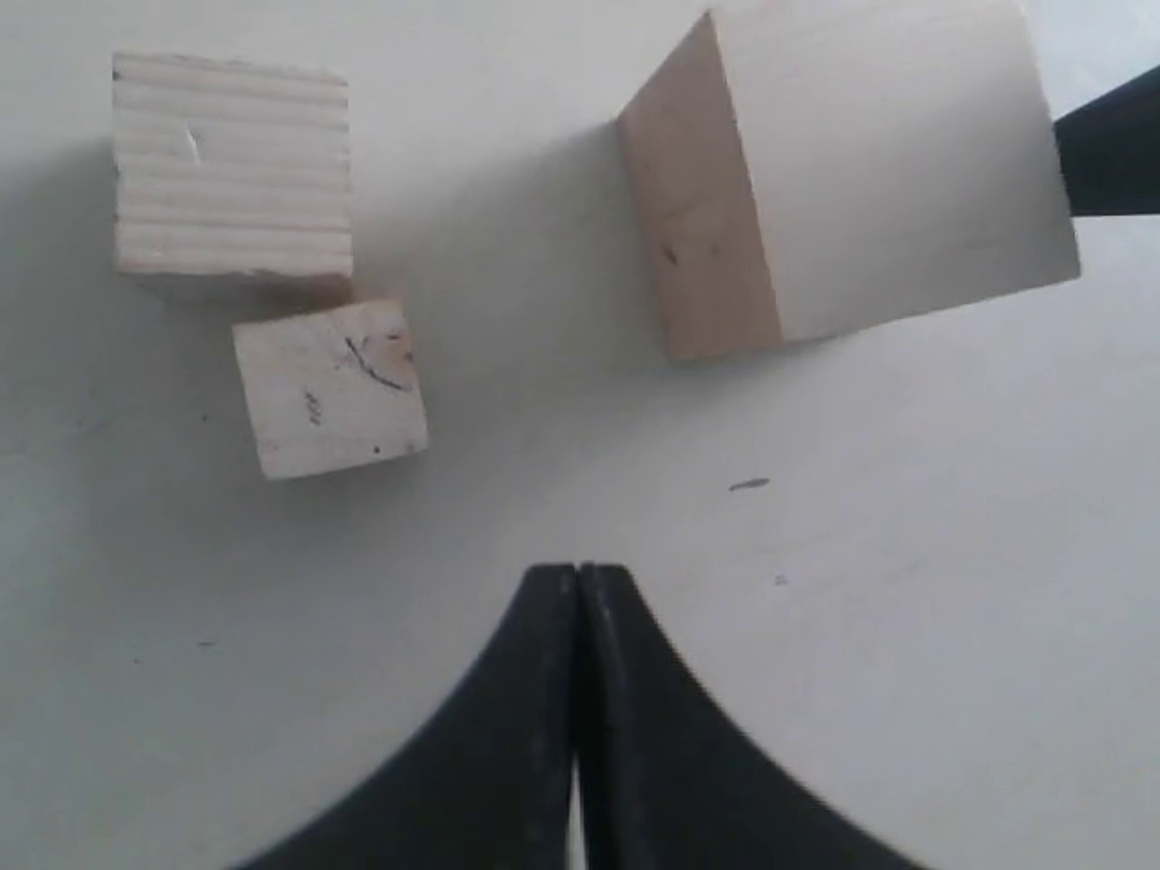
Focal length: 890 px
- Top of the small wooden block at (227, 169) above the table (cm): 4.9
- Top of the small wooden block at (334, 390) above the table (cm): 3.9
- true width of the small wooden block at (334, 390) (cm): 4.0
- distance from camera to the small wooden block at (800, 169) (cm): 17.9
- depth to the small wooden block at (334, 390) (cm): 21.6
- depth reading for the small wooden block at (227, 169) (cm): 20.2
